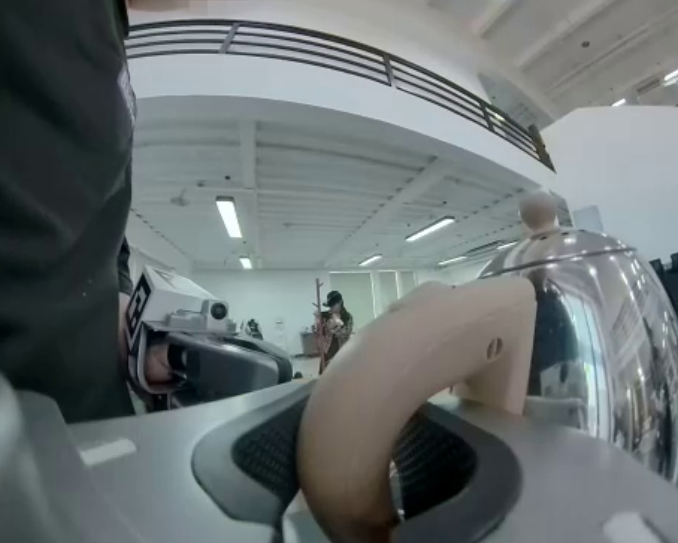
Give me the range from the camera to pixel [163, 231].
356.7 centimetres.
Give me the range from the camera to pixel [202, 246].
459.5 centimetres.
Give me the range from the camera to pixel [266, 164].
224.9 centimetres.
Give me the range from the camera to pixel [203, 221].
340.9 centimetres.
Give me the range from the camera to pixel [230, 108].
125.1 centimetres.
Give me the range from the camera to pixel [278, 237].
445.2 centimetres.
